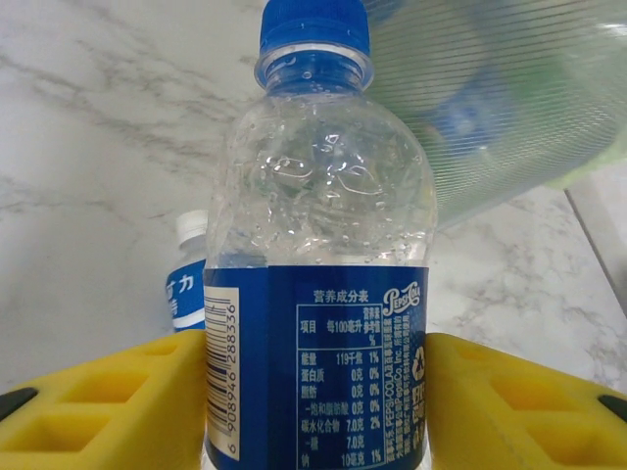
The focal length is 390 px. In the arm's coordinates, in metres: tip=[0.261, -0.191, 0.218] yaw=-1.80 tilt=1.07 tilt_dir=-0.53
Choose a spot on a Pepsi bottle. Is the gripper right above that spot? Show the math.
Pepsi bottle: pixel (323, 295)
Spot straight below the gripper: (316, 352)
Offset right in the picture ≈ -0.014 m
Offset up in the picture ≈ 0.005 m
Picture right, in the arm's axes = (cos(yaw), sin(yaw)) = (cos(-1.80), sin(-1.80)) = (-0.227, -0.974)
Picture up, in the arm's axes = (-sin(yaw), cos(yaw)) = (0.974, -0.227)
Move = offset right × picture right + offset up × picture up = -0.014 × (-0.227, -0.974) + 0.005 × (0.974, -0.227) = (0.008, 0.013) m
Goal = tip + move = (0.261, -0.191) + (0.008, 0.013) = (0.269, -0.178) m
Length of the move = √(0.008² + 0.013²) = 0.015 m
Lined up (within 0.02 m)? 0.015 < 0.02, so yes
